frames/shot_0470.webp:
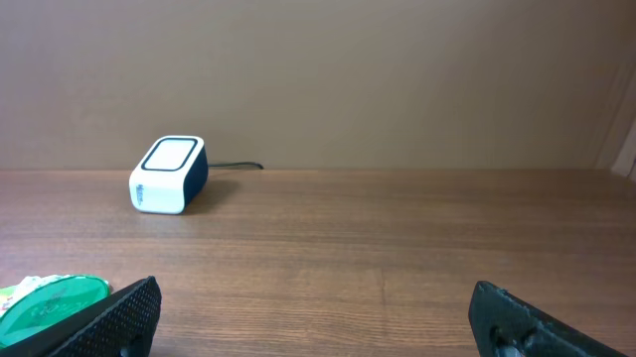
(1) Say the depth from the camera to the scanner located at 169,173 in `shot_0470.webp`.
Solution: ~19.0 inches
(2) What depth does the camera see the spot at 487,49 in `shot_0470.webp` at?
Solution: ~21.1 inches
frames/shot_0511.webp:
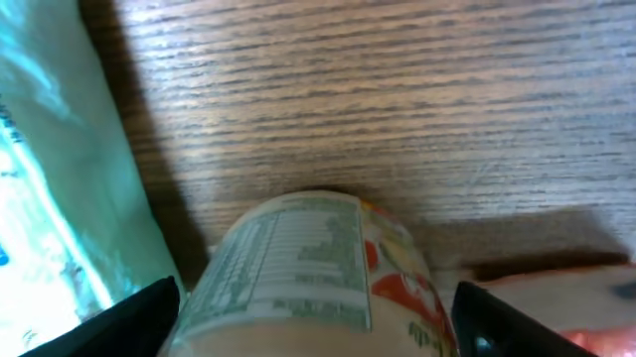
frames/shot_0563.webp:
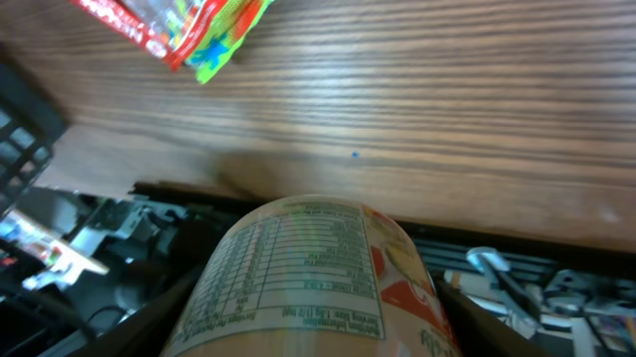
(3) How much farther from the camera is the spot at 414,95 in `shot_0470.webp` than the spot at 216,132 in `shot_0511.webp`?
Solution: 18.9 inches
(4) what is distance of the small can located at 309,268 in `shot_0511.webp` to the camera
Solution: ~2.5 inches
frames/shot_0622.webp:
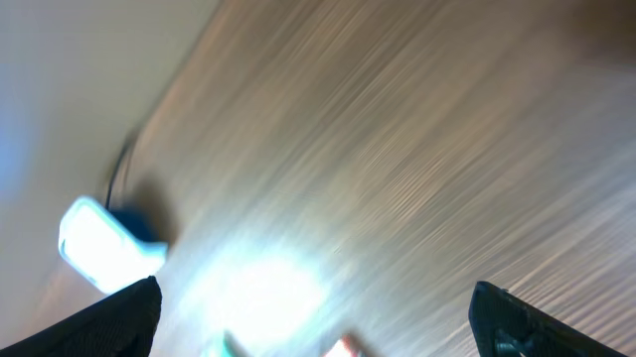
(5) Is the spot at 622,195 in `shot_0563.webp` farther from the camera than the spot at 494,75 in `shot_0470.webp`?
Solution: No
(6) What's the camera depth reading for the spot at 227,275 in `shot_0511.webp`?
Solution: ~2.7 inches
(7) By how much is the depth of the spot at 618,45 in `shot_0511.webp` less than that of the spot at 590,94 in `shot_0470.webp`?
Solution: 19.0 inches
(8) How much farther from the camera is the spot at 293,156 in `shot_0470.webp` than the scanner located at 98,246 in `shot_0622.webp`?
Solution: 7.3 inches
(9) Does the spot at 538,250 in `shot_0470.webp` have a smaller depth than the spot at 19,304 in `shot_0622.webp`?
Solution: Yes
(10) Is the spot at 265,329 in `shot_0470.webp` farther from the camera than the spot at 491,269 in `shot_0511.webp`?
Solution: Yes
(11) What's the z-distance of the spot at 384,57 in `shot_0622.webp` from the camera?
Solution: ~14.8 inches
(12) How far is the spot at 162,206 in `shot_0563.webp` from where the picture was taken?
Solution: ~18.3 inches
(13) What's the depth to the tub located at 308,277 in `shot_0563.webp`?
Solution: ~2.5 inches
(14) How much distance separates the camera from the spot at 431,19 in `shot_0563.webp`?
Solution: ~7.1 inches
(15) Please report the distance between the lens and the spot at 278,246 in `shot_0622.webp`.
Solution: ~16.9 inches
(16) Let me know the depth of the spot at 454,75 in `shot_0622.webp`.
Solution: ~13.7 inches
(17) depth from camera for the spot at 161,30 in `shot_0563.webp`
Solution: ~7.9 inches
